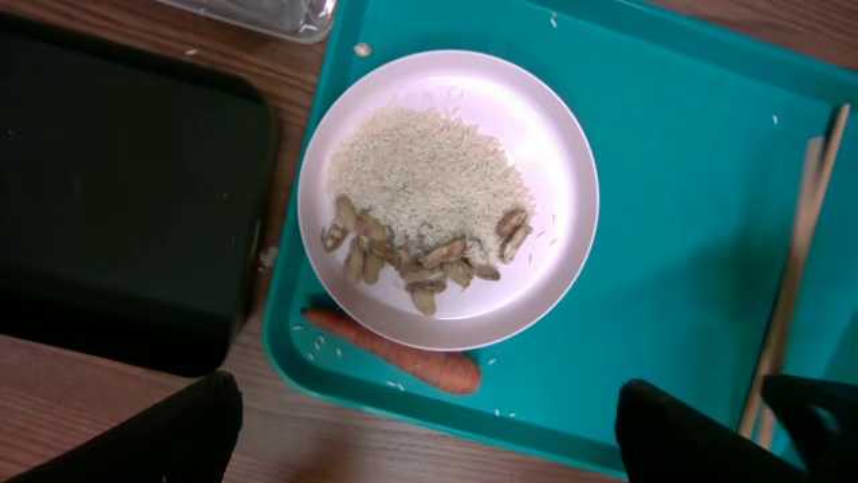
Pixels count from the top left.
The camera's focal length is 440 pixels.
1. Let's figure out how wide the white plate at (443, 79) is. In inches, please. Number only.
7
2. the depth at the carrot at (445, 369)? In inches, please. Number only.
11
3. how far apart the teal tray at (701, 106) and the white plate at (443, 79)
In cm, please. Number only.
17
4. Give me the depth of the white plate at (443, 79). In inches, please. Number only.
10
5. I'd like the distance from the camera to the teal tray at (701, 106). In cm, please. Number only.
28
